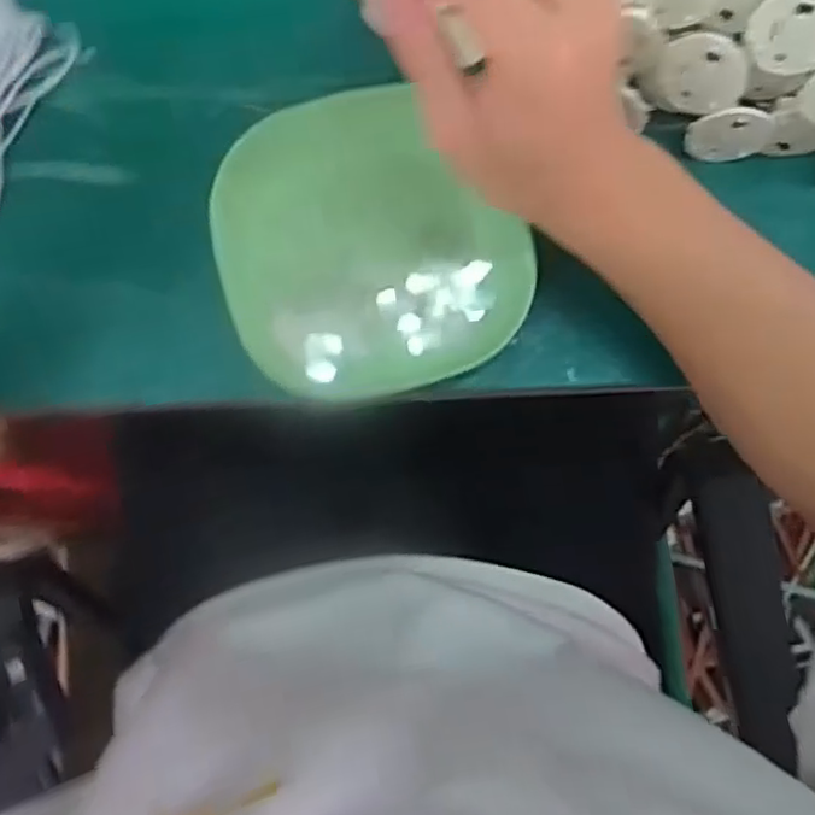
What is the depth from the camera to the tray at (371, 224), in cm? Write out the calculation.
Edges: (210, 243), (534, 243)
Actual size parallel to the image plane ≈ 15.6 cm
Size in the image = 534 − 210 = 324 px
Focal length ≈ 760 px
Depth = focal length × actual size ÷ size in the image = 760 × 15.6 ÷ 324 = 36.6 cm
